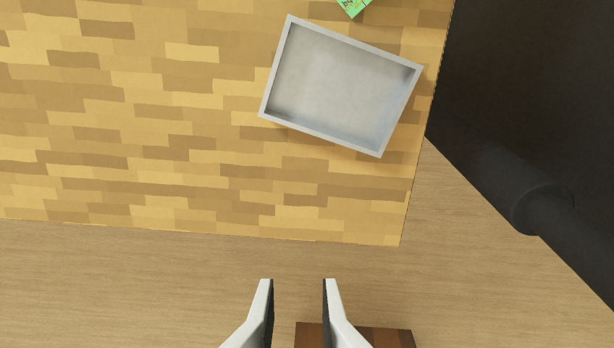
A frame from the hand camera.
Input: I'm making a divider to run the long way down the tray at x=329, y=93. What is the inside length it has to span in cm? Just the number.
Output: 15.7
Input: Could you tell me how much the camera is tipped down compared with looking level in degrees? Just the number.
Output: 66
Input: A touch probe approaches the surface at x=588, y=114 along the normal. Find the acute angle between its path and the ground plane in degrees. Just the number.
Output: 0
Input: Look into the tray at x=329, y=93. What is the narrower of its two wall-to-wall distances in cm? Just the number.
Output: 11.1
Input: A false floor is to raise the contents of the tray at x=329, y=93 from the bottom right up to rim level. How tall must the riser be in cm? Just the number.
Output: 2.8
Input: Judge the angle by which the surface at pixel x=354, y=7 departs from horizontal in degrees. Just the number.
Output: 40
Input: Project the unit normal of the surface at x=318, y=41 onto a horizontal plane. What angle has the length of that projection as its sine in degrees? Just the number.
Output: 0
